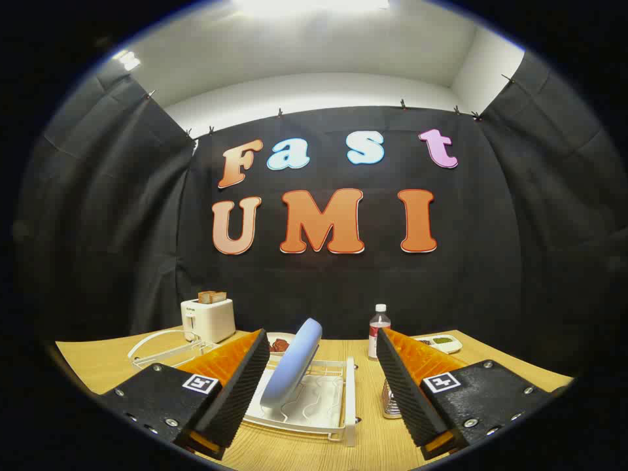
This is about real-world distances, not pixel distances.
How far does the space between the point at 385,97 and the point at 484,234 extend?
113.0 centimetres

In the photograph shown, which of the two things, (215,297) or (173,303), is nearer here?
(215,297)

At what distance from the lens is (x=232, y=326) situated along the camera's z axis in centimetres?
67.7

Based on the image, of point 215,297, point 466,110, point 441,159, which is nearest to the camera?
point 215,297

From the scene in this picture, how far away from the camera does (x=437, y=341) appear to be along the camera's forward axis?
49.8cm

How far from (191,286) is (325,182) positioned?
893mm

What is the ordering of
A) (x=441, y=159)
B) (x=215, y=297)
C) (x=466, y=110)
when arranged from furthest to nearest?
(x=466, y=110) → (x=441, y=159) → (x=215, y=297)

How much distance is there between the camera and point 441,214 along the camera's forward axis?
30.38 inches

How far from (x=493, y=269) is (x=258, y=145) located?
4.420 ft

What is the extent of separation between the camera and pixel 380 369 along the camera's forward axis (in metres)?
0.411

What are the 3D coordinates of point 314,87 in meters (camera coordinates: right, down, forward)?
(-0.009, -1.235, 1.190)

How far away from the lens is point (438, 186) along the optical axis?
31.41 inches

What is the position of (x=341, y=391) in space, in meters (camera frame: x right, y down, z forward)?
(0.051, 0.362, 0.320)

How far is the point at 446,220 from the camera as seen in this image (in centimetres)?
76.3

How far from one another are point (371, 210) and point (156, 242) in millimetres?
1069

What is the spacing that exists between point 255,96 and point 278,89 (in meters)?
0.183

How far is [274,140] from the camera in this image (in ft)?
3.417

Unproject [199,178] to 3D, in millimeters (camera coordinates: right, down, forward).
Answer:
(-667, -388, 1085)

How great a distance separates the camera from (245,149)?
1073mm

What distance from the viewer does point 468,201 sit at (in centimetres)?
75.1

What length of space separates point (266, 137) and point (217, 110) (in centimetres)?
75.8

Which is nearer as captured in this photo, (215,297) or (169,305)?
(215,297)

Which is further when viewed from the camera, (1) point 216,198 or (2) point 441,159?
(1) point 216,198
